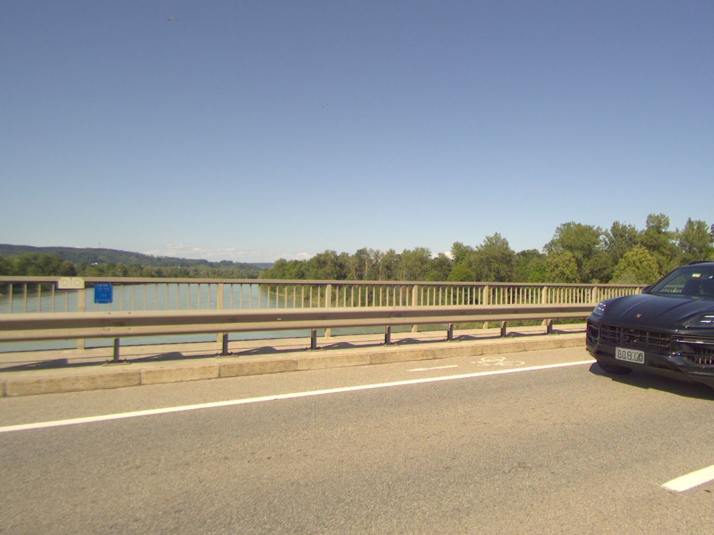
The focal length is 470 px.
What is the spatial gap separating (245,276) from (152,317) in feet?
6.81

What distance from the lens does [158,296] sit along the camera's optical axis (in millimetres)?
7390

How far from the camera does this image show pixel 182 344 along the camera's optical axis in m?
7.34

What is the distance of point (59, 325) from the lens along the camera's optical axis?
18.6 ft

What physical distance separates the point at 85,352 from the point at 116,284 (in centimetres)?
106

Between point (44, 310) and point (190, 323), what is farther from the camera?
point (44, 310)

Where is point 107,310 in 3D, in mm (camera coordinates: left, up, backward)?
(2952, -494, -5827)

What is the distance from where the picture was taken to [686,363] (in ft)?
17.5

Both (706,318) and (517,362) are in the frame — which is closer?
(706,318)

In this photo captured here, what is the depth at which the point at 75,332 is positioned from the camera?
5667 millimetres

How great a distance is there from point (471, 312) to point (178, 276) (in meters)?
4.95

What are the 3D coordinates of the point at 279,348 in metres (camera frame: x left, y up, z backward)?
(1.15, -1.17, -7.19)

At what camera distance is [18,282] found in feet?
22.1

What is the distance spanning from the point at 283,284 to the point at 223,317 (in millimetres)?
2004

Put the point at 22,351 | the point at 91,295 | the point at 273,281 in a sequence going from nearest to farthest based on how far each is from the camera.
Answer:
the point at 22,351 < the point at 91,295 < the point at 273,281

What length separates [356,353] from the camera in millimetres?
7031

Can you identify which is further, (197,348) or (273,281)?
(273,281)

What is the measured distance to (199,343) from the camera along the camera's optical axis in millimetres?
7292

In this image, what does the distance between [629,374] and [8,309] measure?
25.2 ft

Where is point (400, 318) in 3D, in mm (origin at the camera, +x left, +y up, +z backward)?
(-721, -810, -7715)

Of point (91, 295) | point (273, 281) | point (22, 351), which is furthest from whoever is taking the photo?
point (273, 281)

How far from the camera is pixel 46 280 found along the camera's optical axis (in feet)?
22.3

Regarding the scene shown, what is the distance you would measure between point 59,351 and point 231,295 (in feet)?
7.91
